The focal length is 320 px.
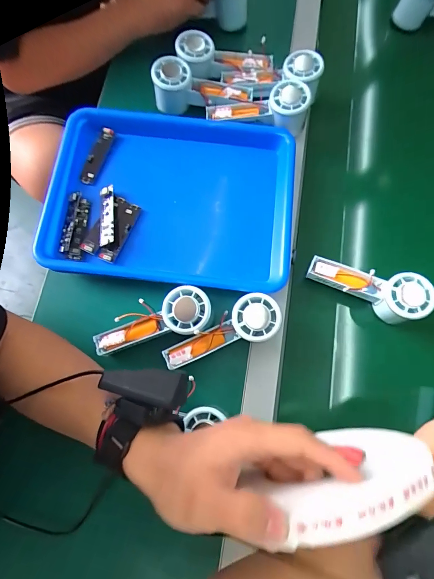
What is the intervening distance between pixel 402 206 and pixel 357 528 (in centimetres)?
170.4

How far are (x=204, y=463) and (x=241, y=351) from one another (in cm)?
22.0

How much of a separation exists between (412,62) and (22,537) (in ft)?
3.85

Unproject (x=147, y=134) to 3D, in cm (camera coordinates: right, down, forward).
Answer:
(-10.6, -23.6, 49.2)

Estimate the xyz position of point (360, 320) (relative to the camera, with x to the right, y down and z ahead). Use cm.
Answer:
(22.1, 4.8, 49.9)

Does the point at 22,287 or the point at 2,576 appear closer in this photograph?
the point at 2,576

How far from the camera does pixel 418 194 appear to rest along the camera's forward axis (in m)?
1.45

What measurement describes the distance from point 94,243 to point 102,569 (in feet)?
1.26

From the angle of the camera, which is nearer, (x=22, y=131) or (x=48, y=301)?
(x=48, y=301)

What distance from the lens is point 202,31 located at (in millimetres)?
470

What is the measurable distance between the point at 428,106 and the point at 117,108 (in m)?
1.00

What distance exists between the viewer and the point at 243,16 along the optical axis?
0.54 metres

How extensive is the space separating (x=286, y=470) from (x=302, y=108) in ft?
1.49

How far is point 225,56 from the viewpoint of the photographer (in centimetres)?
48.8

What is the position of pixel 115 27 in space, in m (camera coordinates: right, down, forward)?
(-0.146, -0.379, 0.468)

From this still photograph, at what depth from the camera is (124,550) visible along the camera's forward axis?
0.37m

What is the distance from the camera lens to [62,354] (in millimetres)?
353

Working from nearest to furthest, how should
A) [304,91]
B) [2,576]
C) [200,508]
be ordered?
[200,508]
[2,576]
[304,91]

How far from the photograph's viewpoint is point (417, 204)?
1.50 m

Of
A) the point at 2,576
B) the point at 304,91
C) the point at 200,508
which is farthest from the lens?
the point at 304,91

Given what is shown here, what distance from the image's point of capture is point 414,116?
1.13 m

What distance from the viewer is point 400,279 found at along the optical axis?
0.40m
